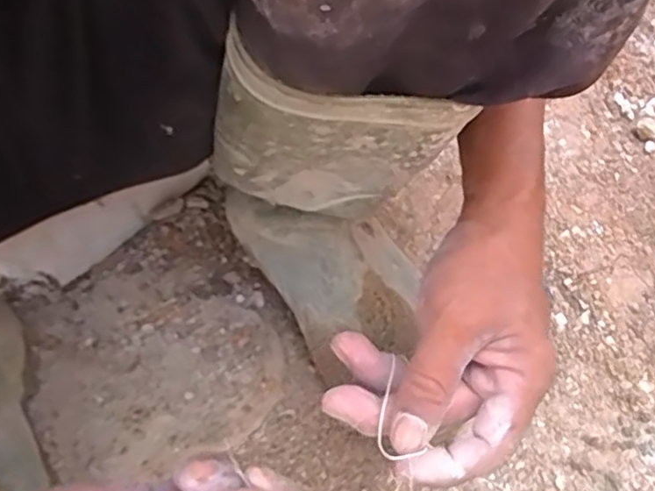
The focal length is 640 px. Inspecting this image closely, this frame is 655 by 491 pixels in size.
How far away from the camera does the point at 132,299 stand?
525mm

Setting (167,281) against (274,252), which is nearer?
(274,252)

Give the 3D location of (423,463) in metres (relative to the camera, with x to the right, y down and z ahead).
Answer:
(0.042, 0.093, 0.271)

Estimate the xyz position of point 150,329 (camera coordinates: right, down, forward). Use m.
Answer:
(-0.121, 0.061, 0.511)

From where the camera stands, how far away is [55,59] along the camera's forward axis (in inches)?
12.11

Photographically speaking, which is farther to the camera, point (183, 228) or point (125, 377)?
point (183, 228)

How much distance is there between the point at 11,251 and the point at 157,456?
6.73 inches

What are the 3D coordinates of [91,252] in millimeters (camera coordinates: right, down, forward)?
(-171, 5, 552)

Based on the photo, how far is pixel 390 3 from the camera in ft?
0.593

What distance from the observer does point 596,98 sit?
1.981 ft

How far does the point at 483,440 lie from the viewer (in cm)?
26.8

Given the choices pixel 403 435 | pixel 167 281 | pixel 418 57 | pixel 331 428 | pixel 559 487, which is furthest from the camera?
pixel 167 281

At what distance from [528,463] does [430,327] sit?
0.212 meters

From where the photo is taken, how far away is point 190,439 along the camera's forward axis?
0.461 metres

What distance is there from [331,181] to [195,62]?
0.290 ft

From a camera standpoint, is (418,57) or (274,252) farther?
(274,252)

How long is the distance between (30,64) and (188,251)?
0.823 feet

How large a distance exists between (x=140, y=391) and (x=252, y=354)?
77mm

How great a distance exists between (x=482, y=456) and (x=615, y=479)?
8.21 inches

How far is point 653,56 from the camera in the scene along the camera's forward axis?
2.051 ft

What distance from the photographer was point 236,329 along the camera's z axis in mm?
497

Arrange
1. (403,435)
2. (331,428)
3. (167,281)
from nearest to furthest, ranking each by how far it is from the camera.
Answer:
(403,435)
(331,428)
(167,281)

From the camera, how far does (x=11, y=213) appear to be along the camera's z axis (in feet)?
1.280
